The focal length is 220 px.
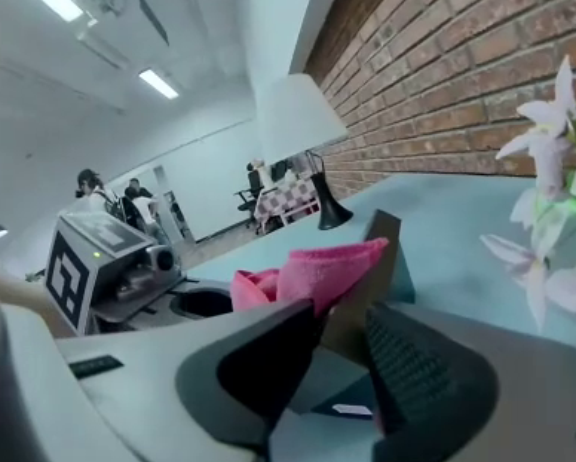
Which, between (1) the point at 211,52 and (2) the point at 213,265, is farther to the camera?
(1) the point at 211,52

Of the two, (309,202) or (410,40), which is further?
(309,202)

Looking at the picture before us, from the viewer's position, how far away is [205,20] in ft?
6.760

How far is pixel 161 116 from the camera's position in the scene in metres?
4.163

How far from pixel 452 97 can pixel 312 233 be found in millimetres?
470

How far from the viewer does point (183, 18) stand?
77.84 inches

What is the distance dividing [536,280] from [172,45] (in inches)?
153.29

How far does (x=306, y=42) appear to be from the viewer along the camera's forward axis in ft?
2.470

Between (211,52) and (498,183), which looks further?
(211,52)

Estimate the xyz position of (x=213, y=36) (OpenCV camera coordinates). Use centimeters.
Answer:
(-122.4, -262.1, 244.6)

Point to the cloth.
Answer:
[316,266]

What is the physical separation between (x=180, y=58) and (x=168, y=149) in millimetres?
1981

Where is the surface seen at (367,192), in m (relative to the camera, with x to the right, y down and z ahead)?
(0.253, -0.120, 0.677)

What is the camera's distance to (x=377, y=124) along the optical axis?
69.7cm

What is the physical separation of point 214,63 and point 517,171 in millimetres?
4521

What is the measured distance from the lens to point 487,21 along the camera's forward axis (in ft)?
0.565

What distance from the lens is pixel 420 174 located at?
586 millimetres

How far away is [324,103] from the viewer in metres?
0.419
